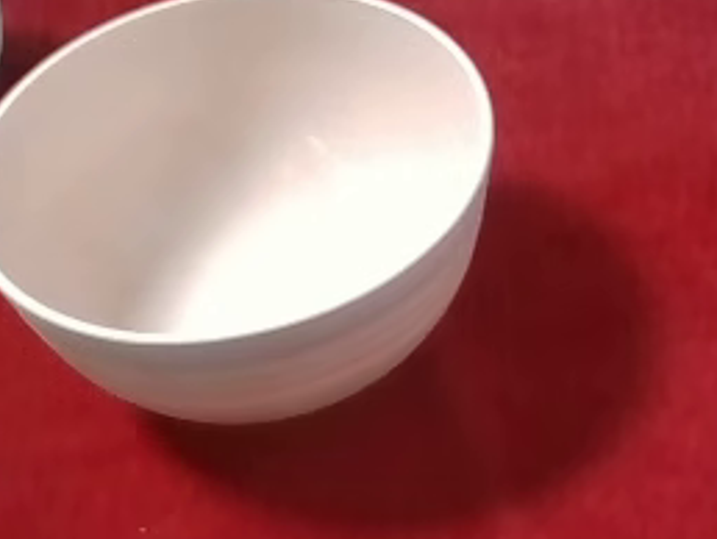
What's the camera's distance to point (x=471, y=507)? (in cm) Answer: Around 46.5 centimeters.
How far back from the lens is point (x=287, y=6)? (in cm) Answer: Around 52.5 centimeters.
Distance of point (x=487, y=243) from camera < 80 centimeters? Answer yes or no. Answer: Yes.
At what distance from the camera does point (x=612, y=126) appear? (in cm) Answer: Around 57.0 centimeters.
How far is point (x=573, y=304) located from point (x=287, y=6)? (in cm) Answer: Around 12.5 centimeters.
